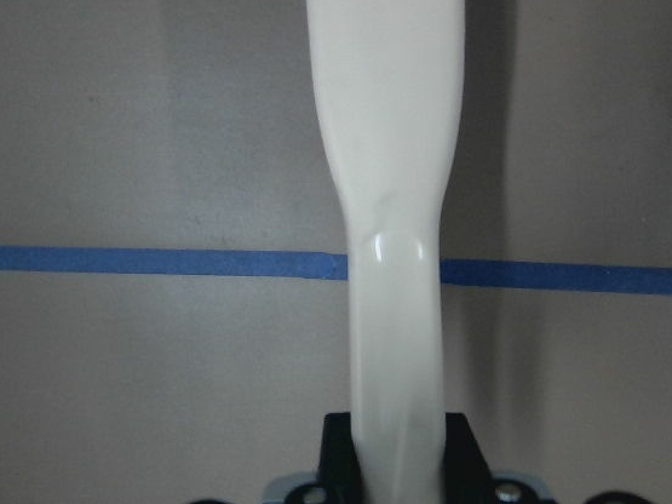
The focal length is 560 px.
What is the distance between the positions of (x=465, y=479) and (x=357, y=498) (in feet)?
0.08

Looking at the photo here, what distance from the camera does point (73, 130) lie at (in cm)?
20.8

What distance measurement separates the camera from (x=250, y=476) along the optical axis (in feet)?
0.78

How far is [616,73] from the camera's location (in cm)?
18.3

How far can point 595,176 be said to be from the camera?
192 mm

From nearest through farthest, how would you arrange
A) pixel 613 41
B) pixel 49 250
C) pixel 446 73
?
pixel 446 73
pixel 613 41
pixel 49 250

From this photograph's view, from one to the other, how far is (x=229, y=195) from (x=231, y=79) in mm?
41

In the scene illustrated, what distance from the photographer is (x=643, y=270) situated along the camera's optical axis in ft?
0.65

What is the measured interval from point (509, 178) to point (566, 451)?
0.365ft

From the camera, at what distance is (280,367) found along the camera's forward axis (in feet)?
0.73

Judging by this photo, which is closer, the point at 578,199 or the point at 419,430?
the point at 419,430

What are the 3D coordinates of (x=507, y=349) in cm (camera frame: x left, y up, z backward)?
(-6.5, -3.7, -21.2)

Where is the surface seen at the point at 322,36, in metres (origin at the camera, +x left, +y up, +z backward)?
(0.003, 0.052, -0.135)

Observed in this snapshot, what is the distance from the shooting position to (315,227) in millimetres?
208

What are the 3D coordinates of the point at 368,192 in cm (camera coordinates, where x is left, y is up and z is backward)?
(-0.8, 1.5, -13.6)

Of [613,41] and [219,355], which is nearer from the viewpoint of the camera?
[613,41]

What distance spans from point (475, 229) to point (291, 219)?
0.220ft

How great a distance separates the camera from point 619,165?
190 millimetres

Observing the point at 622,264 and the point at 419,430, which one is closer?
the point at 419,430

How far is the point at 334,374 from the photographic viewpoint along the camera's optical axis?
22.2 centimetres

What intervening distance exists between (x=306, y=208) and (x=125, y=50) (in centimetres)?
8.4

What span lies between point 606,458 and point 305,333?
128 millimetres

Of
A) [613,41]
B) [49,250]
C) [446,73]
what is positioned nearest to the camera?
[446,73]
